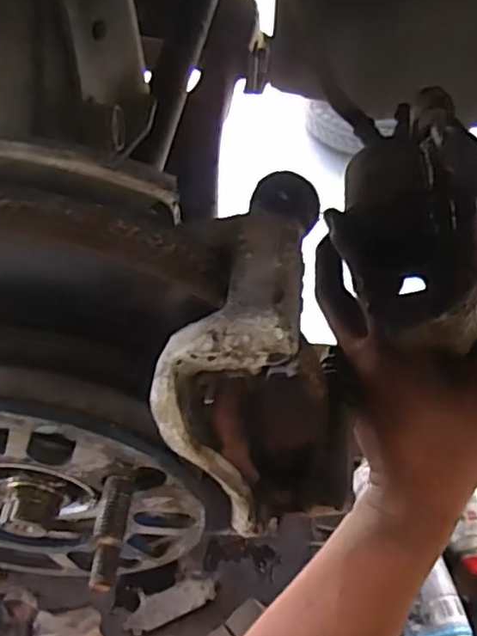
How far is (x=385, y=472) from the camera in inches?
12.73

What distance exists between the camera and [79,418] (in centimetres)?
21.6

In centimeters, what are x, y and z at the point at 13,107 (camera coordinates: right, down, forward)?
(-8.6, -8.0, 24.8)

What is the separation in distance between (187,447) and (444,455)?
0.508 ft

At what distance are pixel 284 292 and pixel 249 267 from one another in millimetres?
17

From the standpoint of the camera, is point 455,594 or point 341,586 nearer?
point 341,586

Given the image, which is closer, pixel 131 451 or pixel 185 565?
pixel 131 451

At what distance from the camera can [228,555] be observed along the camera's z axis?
665mm

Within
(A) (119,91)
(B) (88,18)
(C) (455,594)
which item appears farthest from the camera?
(C) (455,594)

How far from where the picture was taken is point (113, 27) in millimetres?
284

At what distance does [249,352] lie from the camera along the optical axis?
201 millimetres

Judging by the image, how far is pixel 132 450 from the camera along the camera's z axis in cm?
22.8

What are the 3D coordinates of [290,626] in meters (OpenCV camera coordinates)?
(0.027, 0.159, 0.310)

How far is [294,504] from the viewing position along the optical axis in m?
0.296

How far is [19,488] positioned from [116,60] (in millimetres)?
193

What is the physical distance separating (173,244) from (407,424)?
6.64 inches

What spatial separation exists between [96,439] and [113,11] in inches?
7.35

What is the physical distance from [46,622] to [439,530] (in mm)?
474

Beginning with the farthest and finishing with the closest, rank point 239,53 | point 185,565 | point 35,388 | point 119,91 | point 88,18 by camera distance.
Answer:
1. point 185,565
2. point 239,53
3. point 119,91
4. point 88,18
5. point 35,388

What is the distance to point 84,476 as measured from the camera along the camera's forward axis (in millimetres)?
241

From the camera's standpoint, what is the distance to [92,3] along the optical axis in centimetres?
26.8

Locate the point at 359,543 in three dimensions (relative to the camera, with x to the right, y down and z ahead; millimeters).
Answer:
(64, 119, 317)

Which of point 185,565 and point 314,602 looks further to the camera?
point 185,565
